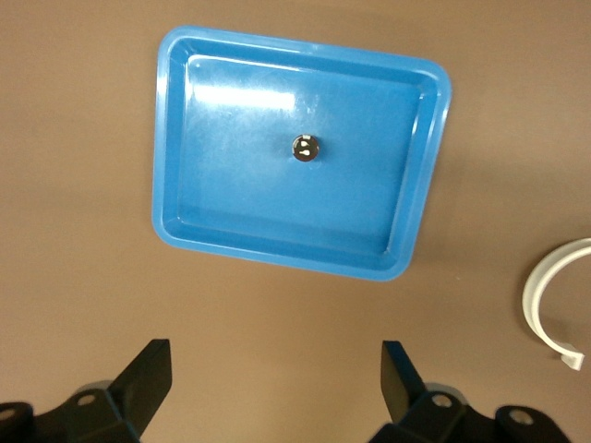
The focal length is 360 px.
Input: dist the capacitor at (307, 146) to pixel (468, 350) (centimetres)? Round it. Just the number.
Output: 37
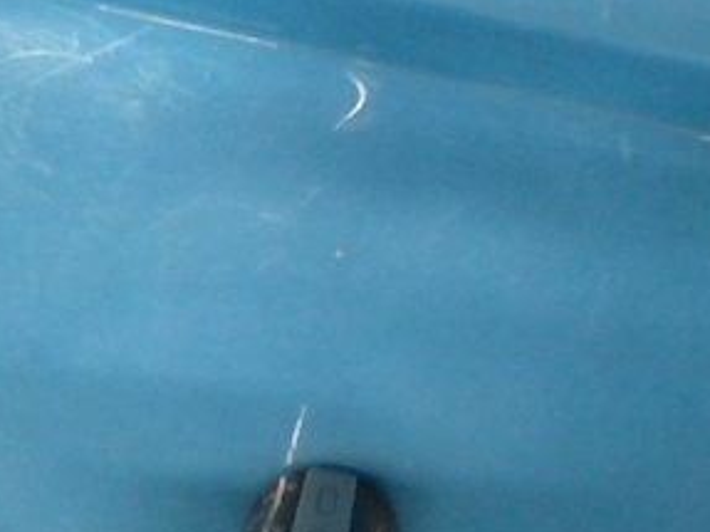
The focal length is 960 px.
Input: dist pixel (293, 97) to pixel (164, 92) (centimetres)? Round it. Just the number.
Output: 2
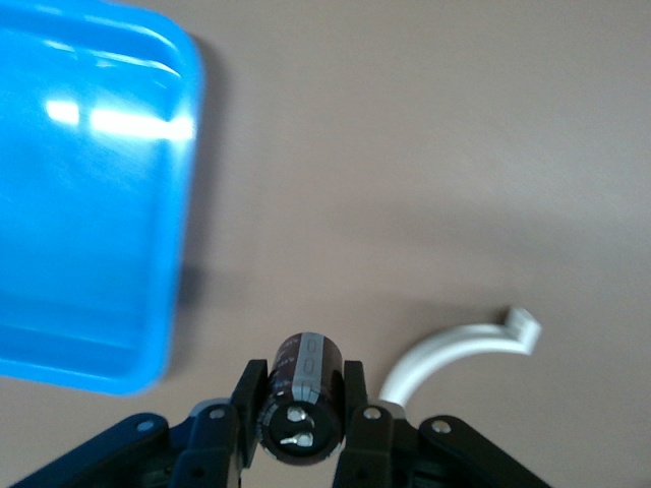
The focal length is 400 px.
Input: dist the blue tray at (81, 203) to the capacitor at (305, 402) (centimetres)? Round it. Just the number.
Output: 25
